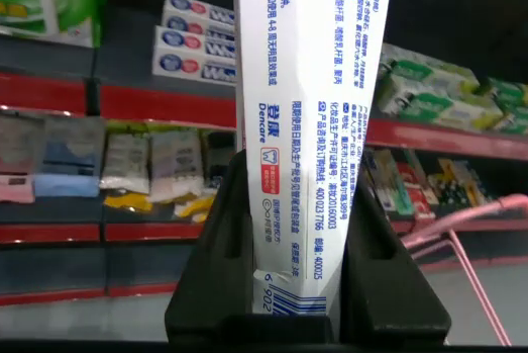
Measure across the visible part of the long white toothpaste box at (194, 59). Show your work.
True size: about 5.2 cm
Edges: (192, 78), (198, 35)
Size in pixels = sqrt((198 - 192)^2 + (78 - 35)^2) = 43 px
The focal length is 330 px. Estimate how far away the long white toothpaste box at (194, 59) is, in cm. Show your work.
Distance from the camera = focal length * true size / size in pixels = 330 * 5.2 / 43 = 39.9 cm
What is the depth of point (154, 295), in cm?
114.4
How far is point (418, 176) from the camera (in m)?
1.10
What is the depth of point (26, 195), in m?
0.67
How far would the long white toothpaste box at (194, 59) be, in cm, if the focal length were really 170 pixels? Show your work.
Distance from the camera = focal length * true size / size in pixels = 170 * 5.2 / 43 = 20.6 cm
